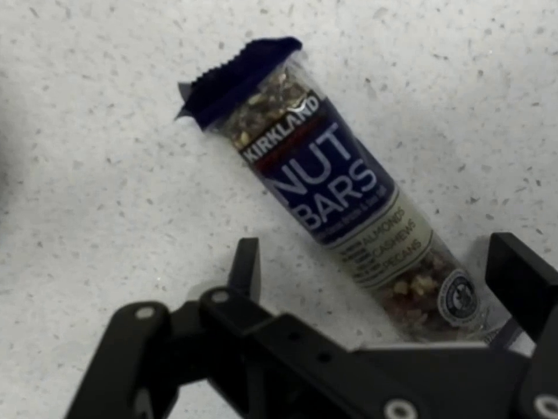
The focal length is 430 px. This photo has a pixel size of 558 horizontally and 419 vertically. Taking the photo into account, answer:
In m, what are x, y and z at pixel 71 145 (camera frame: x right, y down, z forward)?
(-0.078, -0.024, 0.163)

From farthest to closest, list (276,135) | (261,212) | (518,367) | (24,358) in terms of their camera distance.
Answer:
(24,358)
(261,212)
(276,135)
(518,367)

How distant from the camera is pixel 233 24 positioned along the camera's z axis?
0.143 meters

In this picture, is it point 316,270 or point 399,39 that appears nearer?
point 399,39

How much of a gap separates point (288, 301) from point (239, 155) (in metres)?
0.064

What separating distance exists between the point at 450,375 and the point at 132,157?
0.423ft

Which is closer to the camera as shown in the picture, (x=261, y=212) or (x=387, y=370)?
(x=387, y=370)

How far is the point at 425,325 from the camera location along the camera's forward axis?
0.163 m

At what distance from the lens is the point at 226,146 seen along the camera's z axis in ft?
0.516

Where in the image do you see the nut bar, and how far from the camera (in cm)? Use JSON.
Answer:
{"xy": [333, 192], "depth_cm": 14.3}

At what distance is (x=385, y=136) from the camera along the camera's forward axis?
0.494ft

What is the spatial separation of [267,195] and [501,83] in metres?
0.090

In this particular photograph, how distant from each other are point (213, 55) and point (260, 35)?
0.018 meters

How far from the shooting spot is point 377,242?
0.149 meters

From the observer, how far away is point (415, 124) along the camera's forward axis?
14.8 cm

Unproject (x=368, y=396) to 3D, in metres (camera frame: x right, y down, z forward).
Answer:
(0.015, 0.032, 0.073)

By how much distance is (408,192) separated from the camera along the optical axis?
0.516 ft

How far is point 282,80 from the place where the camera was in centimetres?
13.5
